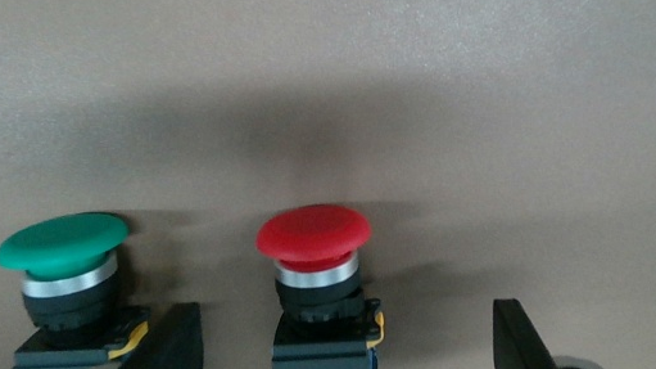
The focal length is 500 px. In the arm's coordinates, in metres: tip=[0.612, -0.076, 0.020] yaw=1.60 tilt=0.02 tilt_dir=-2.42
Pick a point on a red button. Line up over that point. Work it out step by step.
Red button: pixel (316, 237)
Where the gripper would land: (348, 301)
Error right in the picture ≈ -0.010 m
Error up in the picture ≈ 0.024 m
Picture right, in the arm's axes = (cos(yaw), sin(yaw)) = (cos(1.60), sin(1.60)) = (-0.029, 1.000)
Picture up, in the arm's axes = (-sin(yaw), cos(yaw)) = (-1.000, -0.029)
Move = error right * picture right + error up * picture up = -0.010 * (-0.029, 1.000) + 0.024 * (-1.000, -0.029) = (-0.024, -0.011) m
Goal = tip + move = (0.612, -0.076) + (-0.024, -0.011) = (0.588, -0.087) m
Distance to move = sqrt((-0.024)^2 + (-0.011)^2) = 0.026 m
Lined up before moving (within 0.02 m)? 0.026 >= 0.02, so no
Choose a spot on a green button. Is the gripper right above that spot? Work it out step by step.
Green button: pixel (59, 248)
Where the gripper would land: (348, 301)
Error right in the picture ≈ -0.095 m
Error up in the picture ≈ 0.022 m
Picture right, in the arm's axes = (cos(yaw), sin(yaw)) = (cos(1.60), sin(1.60)) = (-0.029, 1.000)
Picture up, in the arm's axes = (-sin(yaw), cos(yaw)) = (-1.000, -0.029)
Move = error right * picture right + error up * picture up = -0.095 * (-0.029, 1.000) + 0.022 * (-1.000, -0.029) = (-0.019, -0.096) m
Goal = tip + move = (0.612, -0.076) + (-0.019, -0.096) = (0.593, -0.172) m
Distance to move = sqrt((-0.019)^2 + (-0.096)^2) = 0.098 m
Lined up (within 0.02 m)? 0.098 >= 0.02, so no
